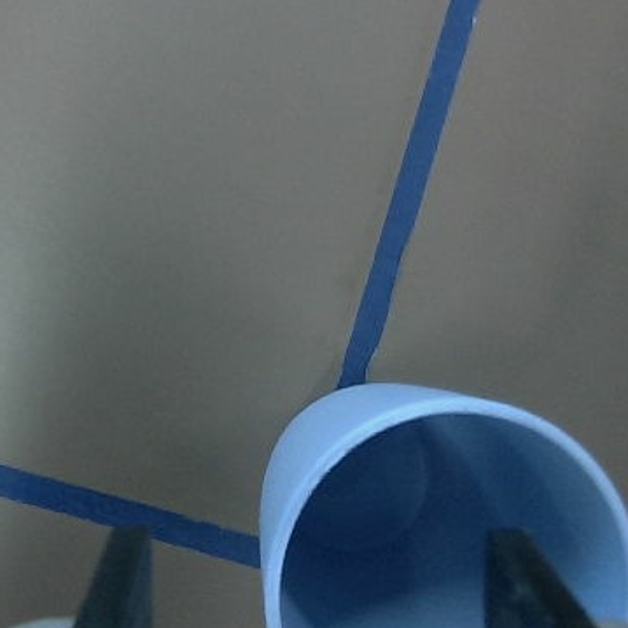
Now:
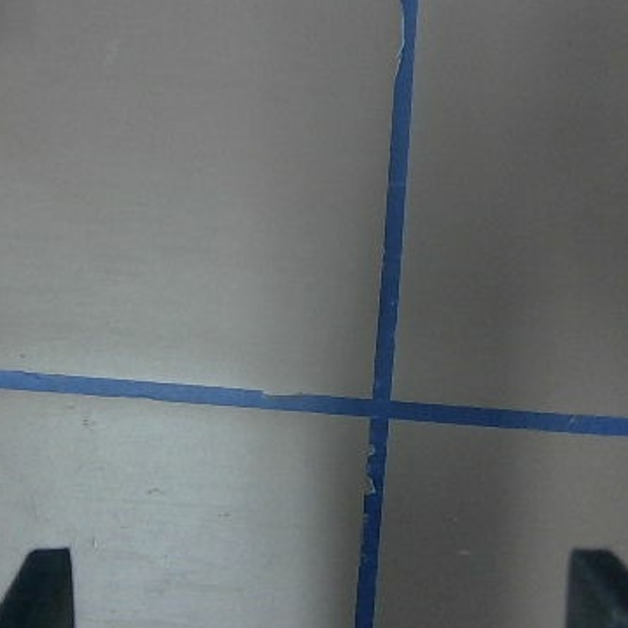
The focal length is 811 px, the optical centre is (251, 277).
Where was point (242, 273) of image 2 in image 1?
out of view
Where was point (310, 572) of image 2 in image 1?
out of view
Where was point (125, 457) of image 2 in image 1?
out of view
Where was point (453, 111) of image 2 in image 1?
out of view
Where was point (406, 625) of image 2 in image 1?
out of view
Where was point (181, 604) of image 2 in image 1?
out of view
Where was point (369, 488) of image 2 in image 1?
out of view
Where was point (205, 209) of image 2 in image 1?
out of view
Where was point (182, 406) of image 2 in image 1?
out of view
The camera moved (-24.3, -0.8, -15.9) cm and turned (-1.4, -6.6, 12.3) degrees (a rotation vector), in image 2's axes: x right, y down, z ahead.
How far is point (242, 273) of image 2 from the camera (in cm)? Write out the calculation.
In image 1: out of view, so can't triangulate
Estimated depth ≈ 44.1 cm
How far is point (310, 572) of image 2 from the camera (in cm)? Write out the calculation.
In image 1: out of view, so can't triangulate
Estimated depth ≈ 44.2 cm
